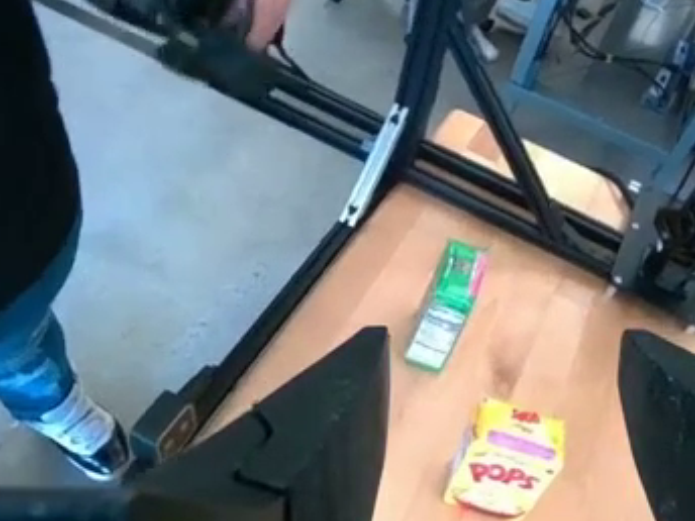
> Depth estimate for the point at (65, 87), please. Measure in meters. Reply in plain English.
From where the picture was taken, the point at (65, 87) is about 2.170 meters away.
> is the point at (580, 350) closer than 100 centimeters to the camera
Yep
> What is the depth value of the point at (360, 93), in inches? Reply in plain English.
The camera is separated from the point at (360, 93) by 91.8 inches.
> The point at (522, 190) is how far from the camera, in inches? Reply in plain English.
From the lens, the point at (522, 190) is about 30.1 inches away.
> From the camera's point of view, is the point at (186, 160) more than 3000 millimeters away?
Nope
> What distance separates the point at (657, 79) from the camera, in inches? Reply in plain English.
The z-distance from the camera to the point at (657, 79) is 85.4 inches.
